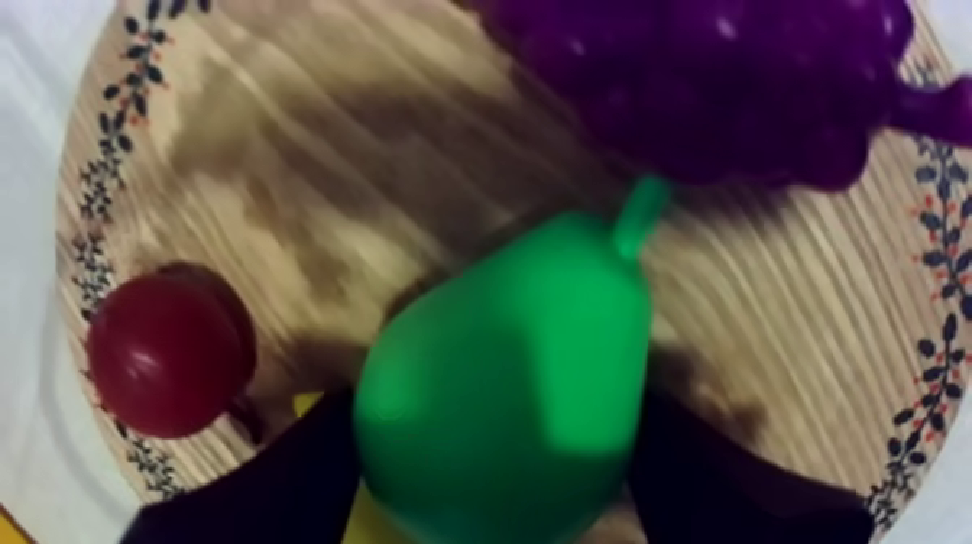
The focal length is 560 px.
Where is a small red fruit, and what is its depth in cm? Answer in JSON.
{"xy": [168, 355], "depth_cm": 13.3}
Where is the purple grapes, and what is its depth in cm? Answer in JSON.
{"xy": [709, 81], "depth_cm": 9.8}
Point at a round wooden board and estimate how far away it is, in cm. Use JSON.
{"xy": [810, 333], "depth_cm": 14.8}
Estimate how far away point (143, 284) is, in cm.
13.9
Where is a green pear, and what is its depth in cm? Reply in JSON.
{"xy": [508, 385], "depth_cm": 10.8}
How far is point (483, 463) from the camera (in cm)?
10.8
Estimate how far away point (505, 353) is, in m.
0.11
